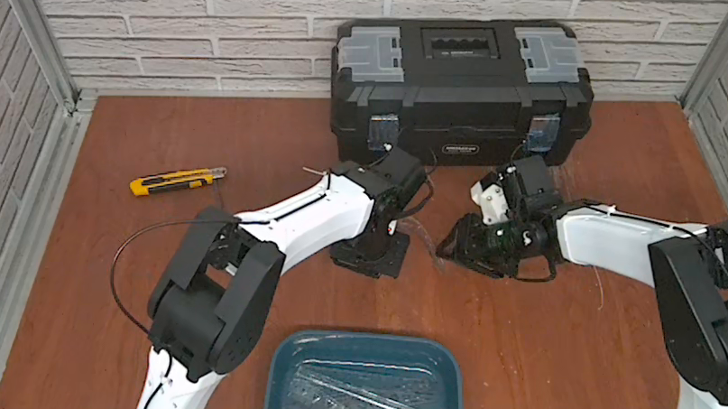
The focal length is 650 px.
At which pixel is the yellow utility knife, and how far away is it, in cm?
(174, 179), 110.4 cm
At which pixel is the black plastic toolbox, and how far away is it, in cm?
(503, 93), 100.7 cm
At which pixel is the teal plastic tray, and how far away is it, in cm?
(335, 398), 87.2 cm
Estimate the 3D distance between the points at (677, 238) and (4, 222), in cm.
98.5
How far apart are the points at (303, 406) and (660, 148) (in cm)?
77.2
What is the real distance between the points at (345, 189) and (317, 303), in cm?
29.8
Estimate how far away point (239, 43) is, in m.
1.183
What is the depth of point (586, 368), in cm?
90.7
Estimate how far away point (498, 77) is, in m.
1.028
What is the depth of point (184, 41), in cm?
117.2
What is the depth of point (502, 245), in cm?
87.6
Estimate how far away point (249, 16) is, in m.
1.138
